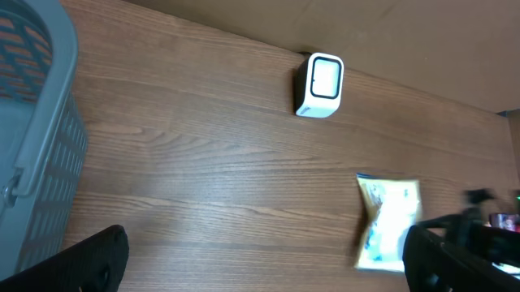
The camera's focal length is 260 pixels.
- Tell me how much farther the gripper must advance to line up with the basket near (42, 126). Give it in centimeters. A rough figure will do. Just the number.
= 11
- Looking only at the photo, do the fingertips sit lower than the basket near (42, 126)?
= yes
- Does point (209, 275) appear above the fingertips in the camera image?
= no
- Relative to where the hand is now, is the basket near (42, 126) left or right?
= left
